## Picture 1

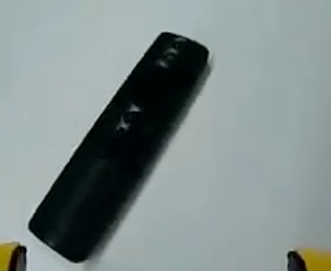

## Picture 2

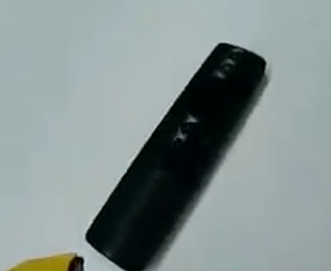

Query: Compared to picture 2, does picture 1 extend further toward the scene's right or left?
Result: right
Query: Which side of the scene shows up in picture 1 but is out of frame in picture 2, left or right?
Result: right
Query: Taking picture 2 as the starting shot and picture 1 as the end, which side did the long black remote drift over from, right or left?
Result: right
